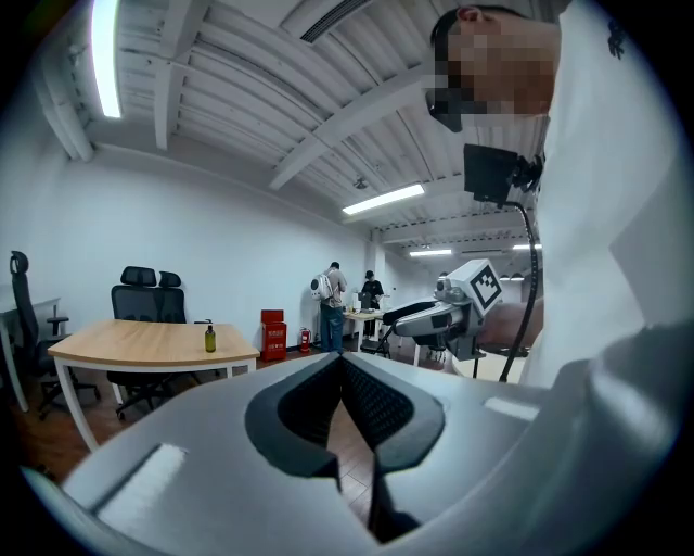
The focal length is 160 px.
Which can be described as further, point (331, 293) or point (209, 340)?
point (331, 293)

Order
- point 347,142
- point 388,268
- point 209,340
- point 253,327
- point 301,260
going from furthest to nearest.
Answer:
point 388,268, point 301,260, point 253,327, point 347,142, point 209,340

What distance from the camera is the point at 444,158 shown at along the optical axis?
137.9cm

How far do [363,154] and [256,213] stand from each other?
1.43 metres

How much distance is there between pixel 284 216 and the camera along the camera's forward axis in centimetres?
208.5

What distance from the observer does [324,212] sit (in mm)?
2586

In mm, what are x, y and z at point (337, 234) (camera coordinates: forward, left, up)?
(2838, 143, 749)

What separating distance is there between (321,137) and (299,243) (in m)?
1.41

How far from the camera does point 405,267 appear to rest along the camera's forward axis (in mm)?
4708

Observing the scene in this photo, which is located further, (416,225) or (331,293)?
(416,225)

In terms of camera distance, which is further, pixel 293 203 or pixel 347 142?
pixel 293 203

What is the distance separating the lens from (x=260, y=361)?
6.290 ft

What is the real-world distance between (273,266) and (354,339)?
210.4 centimetres

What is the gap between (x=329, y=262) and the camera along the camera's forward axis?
2.70 m

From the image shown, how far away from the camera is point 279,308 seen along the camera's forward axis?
6.803 feet

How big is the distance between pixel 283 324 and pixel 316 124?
7.266ft

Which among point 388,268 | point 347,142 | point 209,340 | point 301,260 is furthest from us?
point 388,268

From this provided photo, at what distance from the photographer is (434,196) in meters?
1.80

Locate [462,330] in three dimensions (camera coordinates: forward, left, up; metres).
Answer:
(0.214, -0.179, -0.083)

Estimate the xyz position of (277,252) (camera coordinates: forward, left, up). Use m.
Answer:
(2.035, 0.897, 0.312)

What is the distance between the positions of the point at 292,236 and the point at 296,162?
3.232ft

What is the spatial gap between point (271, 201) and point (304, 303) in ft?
4.88

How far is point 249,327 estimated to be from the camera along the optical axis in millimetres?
1785
